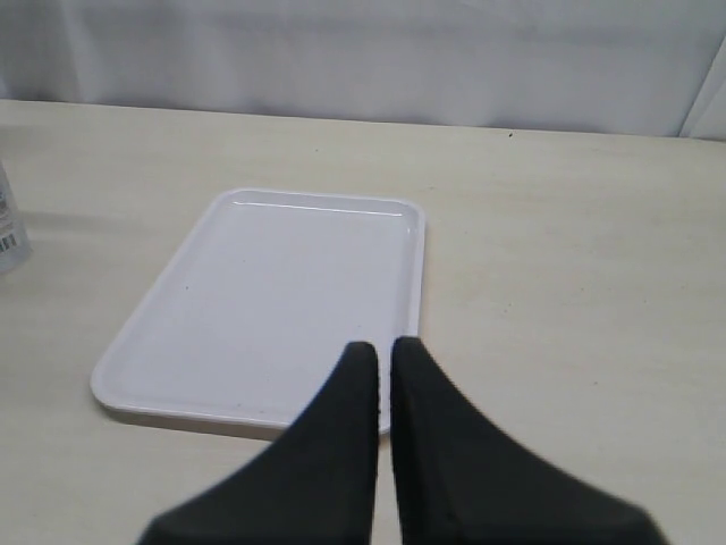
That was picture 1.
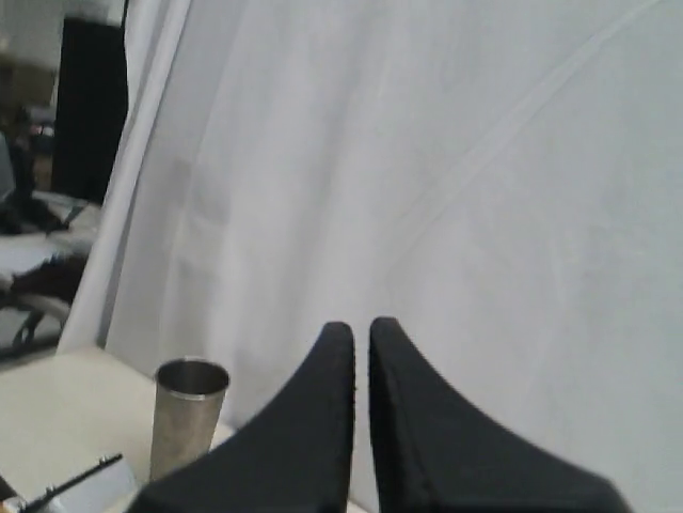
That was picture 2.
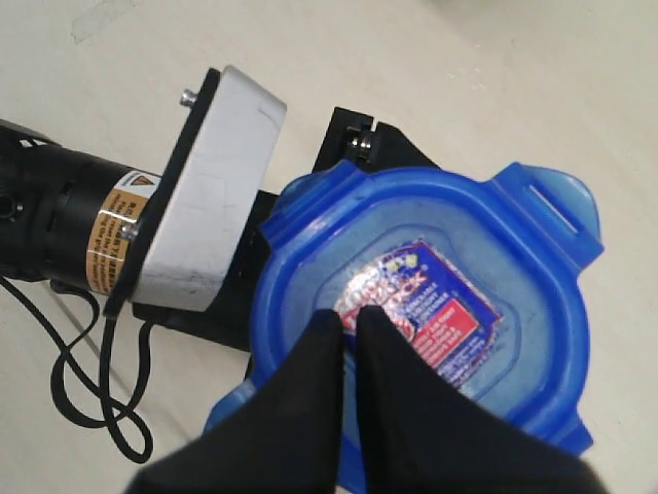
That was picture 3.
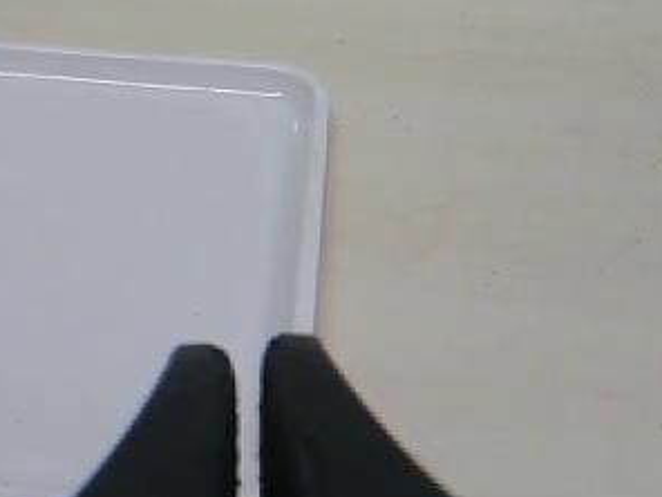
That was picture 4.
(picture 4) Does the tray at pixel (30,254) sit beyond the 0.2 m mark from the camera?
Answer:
Yes
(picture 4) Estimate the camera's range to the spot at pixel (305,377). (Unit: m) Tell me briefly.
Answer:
Roughly 0.106 m.
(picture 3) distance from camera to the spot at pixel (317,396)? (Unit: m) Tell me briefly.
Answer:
0.077 m or so.
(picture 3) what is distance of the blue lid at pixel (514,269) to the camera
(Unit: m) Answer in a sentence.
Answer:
It's roughly 0.138 m from the lens.
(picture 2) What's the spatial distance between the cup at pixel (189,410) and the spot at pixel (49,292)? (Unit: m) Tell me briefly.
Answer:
0.565 m or so.
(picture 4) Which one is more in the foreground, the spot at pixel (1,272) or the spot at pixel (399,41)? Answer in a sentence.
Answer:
The spot at pixel (1,272) is nearer the lens.
